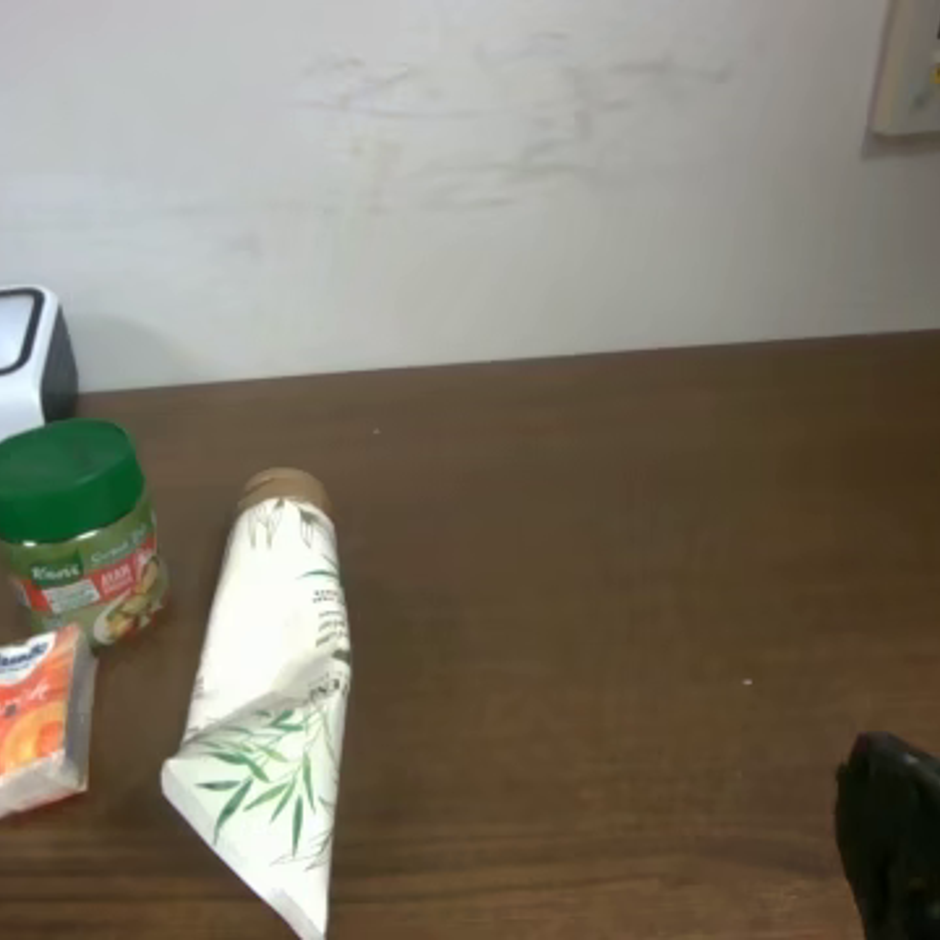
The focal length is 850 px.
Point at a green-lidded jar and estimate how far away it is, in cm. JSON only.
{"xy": [56, 479], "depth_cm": 34.1}
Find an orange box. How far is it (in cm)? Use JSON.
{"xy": [22, 688], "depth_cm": 32.1}
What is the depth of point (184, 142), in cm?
55.3
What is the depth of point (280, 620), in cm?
32.4
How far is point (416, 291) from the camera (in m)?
0.61
